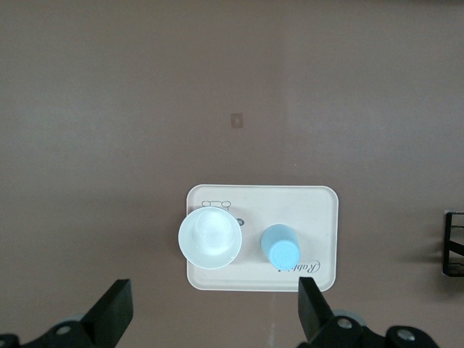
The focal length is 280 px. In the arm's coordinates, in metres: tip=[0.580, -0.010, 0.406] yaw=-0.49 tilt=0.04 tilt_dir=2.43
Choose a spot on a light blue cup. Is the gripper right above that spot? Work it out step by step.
Light blue cup: pixel (279, 242)
Where the gripper would land: (236, 191)
Offset right in the picture ≈ 0.075 m
Offset up in the picture ≈ -0.080 m
Picture right, in the arm's axes = (cos(yaw), sin(yaw)) = (cos(-0.49), sin(-0.49)) = (0.882, -0.471)
Picture up, in the arm's axes = (-sin(yaw), cos(yaw)) = (0.471, 0.882)
Move = offset right × picture right + offset up × picture up = 0.075 × (0.882, -0.471) + (-0.080) × (0.471, 0.882) = (0.028, -0.106) m
Goal = tip + move = (0.580, -0.010) + (0.028, -0.106) = (0.608, -0.116) m
Distance to move = √(0.028² + (-0.106)²) = 0.110 m
Lined up (within 0.02 m)? 0.110 ≥ 0.02, so no
